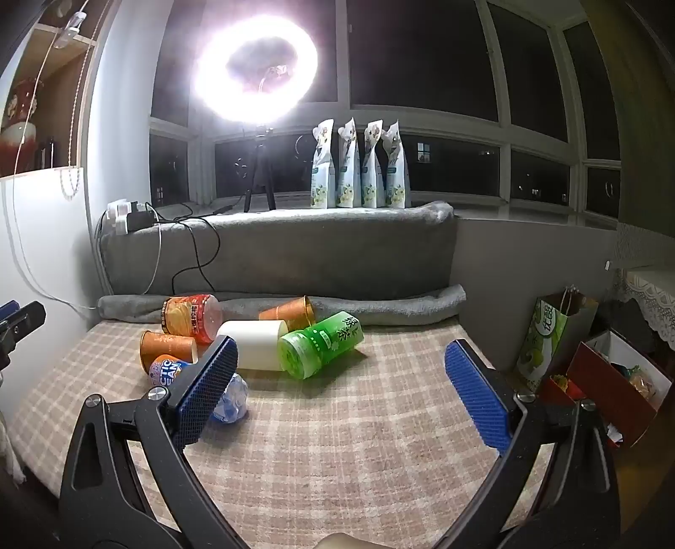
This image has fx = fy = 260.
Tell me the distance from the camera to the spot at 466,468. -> 17.8 centimeters
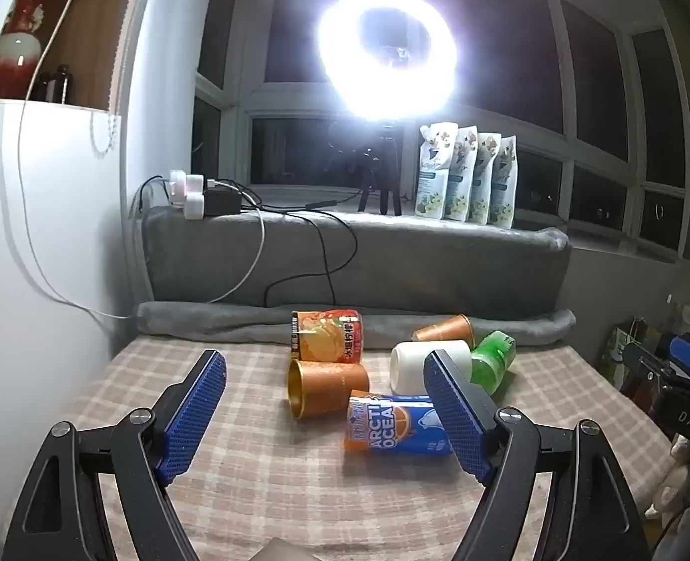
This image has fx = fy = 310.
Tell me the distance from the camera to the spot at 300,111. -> 107.7 centimeters
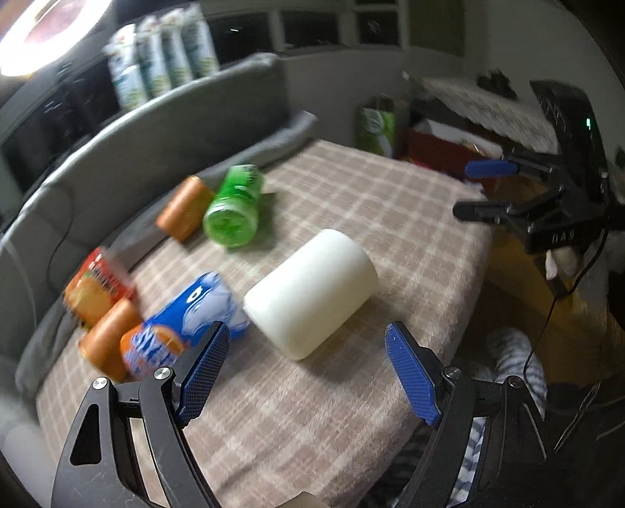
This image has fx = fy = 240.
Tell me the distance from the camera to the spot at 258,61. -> 35.1 centimeters
